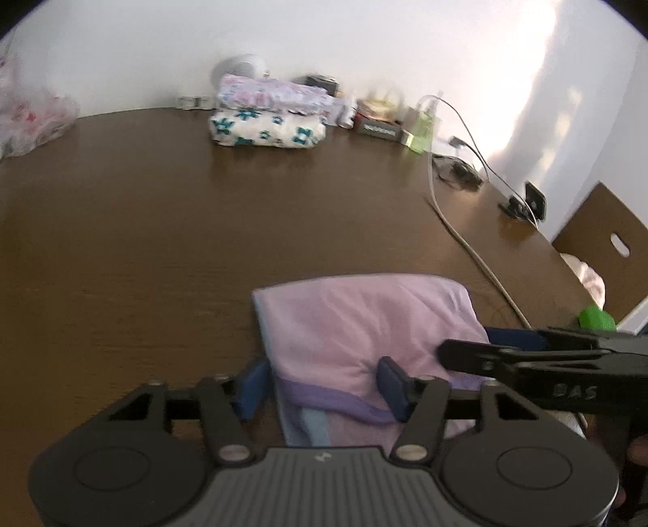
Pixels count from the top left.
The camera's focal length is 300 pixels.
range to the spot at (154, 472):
0.05 m
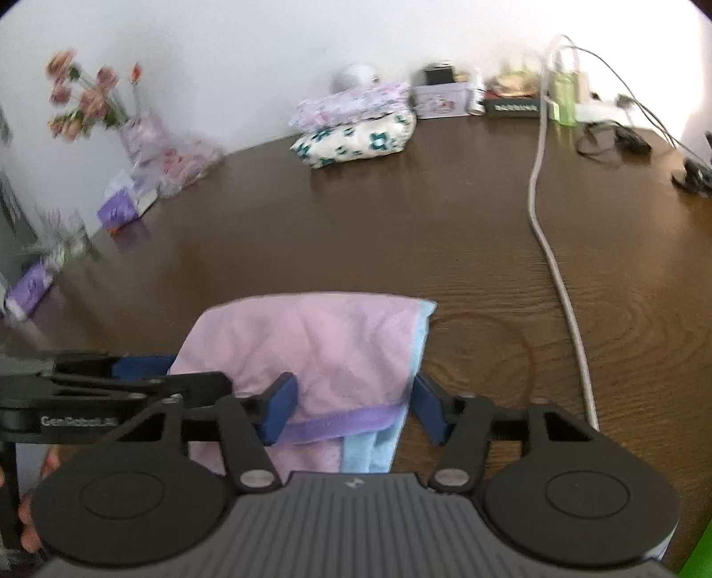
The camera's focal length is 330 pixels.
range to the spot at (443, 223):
0.27 m
